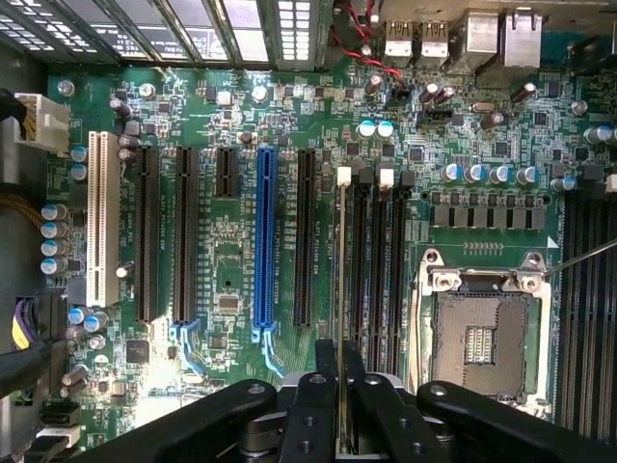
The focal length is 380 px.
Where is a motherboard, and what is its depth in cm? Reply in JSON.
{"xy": [249, 206], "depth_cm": 19.9}
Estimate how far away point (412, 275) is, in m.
0.201
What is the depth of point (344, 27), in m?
0.178
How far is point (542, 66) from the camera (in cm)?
19.8
